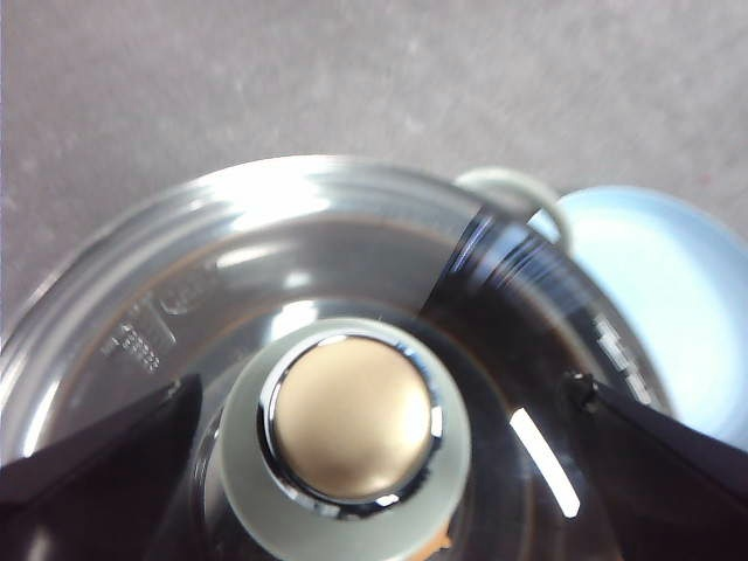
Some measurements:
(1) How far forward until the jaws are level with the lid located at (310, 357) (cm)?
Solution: Looks like 0.6 centimetres.
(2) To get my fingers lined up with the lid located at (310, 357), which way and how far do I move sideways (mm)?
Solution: I'd say 19 millimetres to the left.
